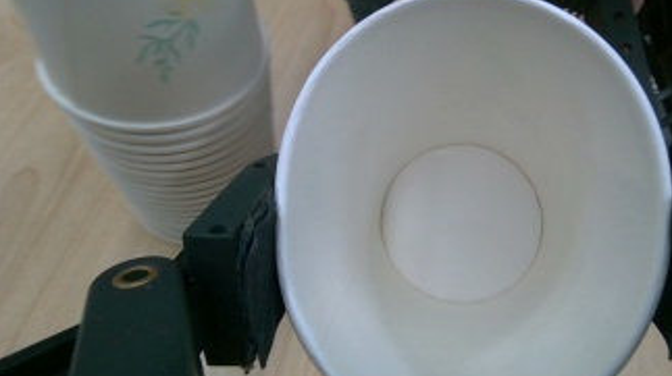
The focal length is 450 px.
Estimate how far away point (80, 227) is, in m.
0.212
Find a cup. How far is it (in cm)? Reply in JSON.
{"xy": [475, 217], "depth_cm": 11.9}
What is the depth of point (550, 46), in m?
0.085
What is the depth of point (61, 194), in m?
0.219
